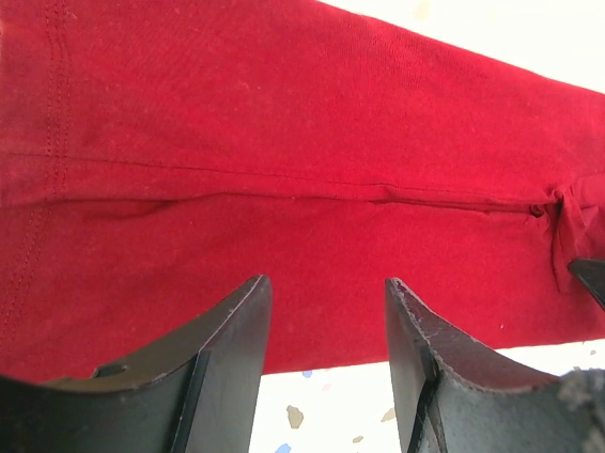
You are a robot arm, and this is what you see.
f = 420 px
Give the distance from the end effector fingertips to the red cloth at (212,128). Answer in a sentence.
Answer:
The red cloth is located 128mm from the end effector's fingertips.
